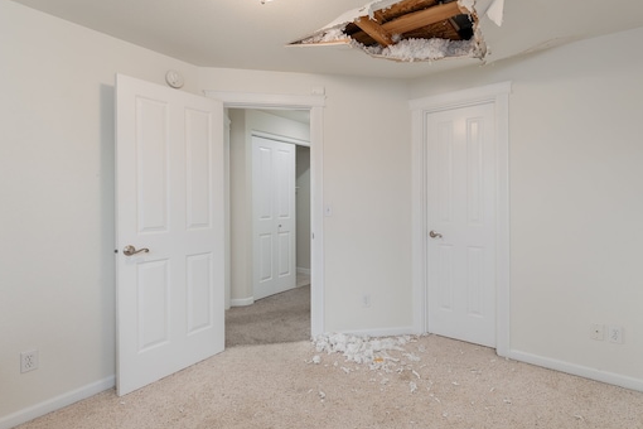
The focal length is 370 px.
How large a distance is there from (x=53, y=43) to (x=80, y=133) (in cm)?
50

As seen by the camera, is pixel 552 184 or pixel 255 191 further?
pixel 255 191

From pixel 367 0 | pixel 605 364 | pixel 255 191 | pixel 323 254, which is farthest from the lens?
pixel 255 191

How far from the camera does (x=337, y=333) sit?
10.1 ft

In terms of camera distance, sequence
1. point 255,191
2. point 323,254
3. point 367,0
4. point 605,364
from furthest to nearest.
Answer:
point 255,191, point 323,254, point 605,364, point 367,0

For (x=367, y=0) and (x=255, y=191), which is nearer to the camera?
(x=367, y=0)

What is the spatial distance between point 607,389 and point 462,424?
1044 millimetres

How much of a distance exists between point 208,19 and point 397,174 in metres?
1.84

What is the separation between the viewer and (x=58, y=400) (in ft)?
7.34

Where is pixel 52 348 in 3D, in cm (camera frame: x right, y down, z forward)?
(-151, 75, 222)

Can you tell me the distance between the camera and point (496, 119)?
2.68 meters

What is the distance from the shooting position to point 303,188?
5764 mm

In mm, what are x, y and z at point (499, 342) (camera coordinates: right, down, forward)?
(1328, 945, 2691)

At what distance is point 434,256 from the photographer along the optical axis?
3145 millimetres

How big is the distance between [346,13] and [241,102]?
1.27m

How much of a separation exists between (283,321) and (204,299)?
103 centimetres

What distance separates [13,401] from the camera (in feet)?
6.82

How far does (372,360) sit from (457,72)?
7.59 feet

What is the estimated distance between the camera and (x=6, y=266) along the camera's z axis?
2.04 metres

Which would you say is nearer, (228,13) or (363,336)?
(228,13)

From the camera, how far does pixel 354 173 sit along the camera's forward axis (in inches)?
122

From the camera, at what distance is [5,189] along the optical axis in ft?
6.61

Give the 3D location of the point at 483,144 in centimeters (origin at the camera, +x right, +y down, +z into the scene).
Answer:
(129, -56, 281)
